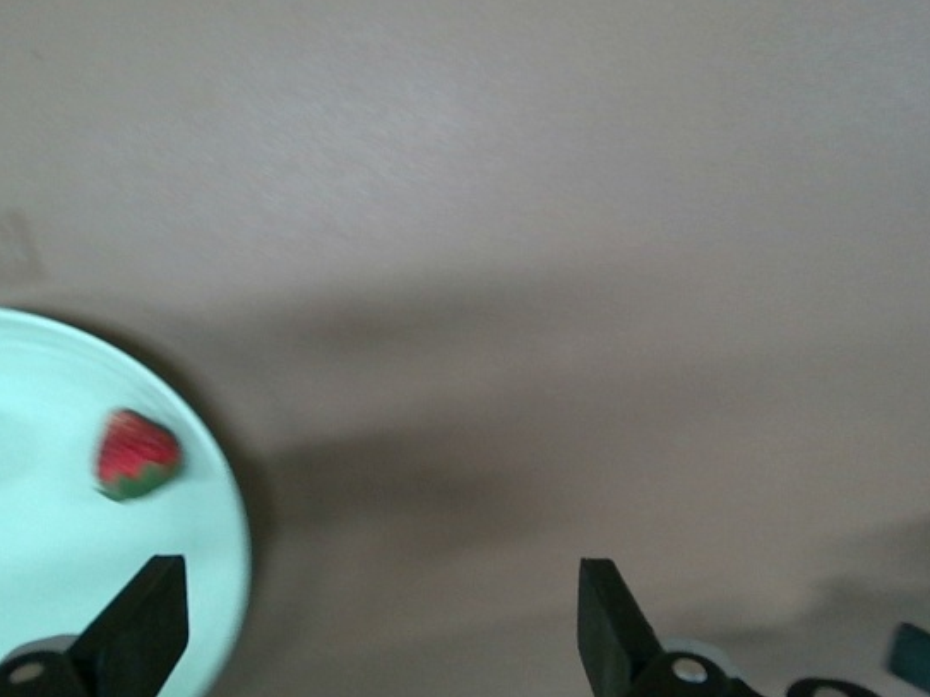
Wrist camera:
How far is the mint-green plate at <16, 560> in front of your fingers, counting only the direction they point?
0.104 metres.
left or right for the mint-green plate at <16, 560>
Left.
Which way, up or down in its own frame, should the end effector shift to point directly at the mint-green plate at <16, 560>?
Down.
